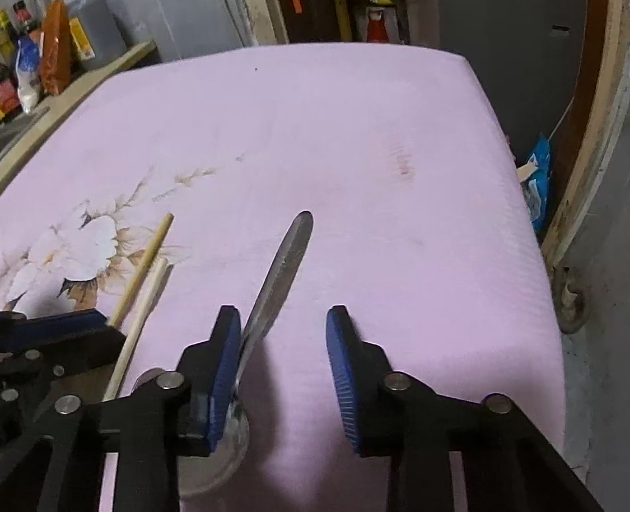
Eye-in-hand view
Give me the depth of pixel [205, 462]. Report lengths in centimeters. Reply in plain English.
Pixel [205, 462] is at a depth of 9.5 cm.
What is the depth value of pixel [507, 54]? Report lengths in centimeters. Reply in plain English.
The depth of pixel [507, 54] is 74.2 cm.
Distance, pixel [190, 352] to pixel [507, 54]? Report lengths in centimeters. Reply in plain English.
The estimated distance from pixel [507, 54] to pixel [190, 352] is 105.9 cm.
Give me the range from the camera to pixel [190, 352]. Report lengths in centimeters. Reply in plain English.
The z-distance from the camera to pixel [190, 352] is 9.3 cm.
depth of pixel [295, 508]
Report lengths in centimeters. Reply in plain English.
Along the camera's viewing axis, pixel [295, 508] is 9.3 cm out.
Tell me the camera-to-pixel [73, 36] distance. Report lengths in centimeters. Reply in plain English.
Looking through the camera, pixel [73, 36] is about 43.3 cm away.
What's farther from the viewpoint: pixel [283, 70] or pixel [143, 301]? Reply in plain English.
From the camera's viewpoint, the farther of pixel [283, 70] and pixel [143, 301] is pixel [283, 70].
